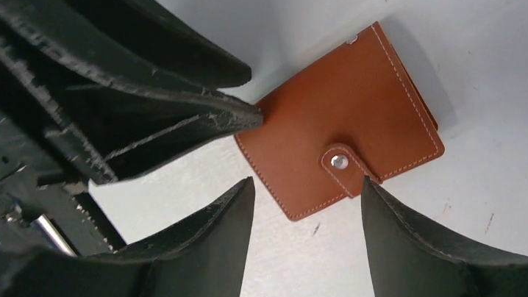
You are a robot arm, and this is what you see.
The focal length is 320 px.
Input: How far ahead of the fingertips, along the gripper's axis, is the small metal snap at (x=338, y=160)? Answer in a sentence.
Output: Only counting the approach direction, the small metal snap at (x=338, y=160) is forward of the fingertip plane by 26 millimetres.
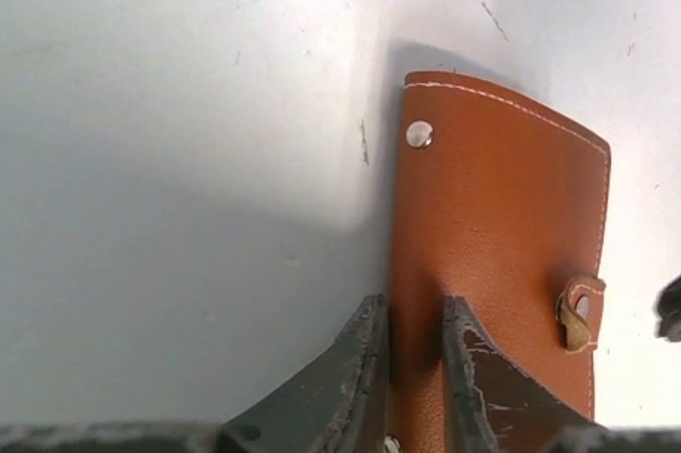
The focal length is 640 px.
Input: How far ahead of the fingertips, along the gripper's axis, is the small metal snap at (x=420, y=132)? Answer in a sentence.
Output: Only counting the approach direction, the small metal snap at (x=420, y=132) is forward of the fingertip plane by 35 millimetres.
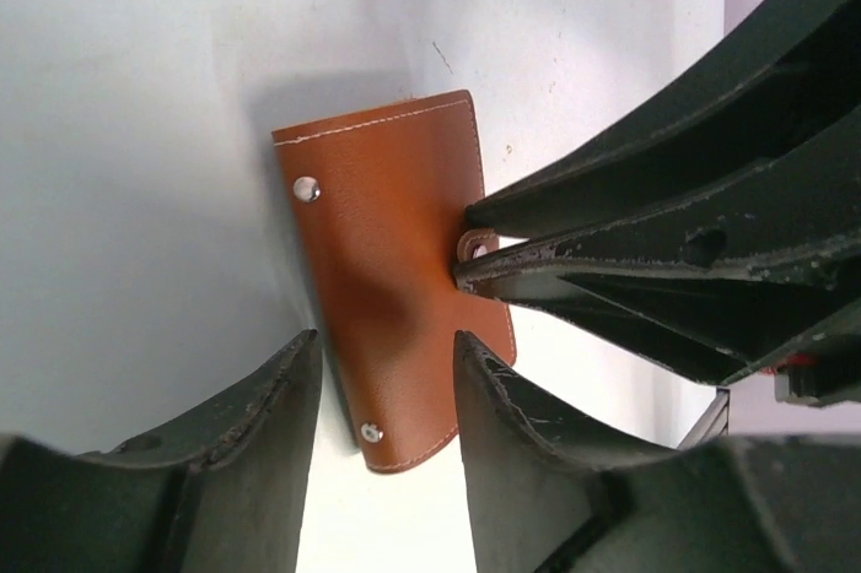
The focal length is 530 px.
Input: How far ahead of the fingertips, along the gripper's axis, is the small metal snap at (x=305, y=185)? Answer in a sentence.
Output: Only counting the approach direction, the small metal snap at (x=305, y=185) is forward of the fingertip plane by 24 millimetres.
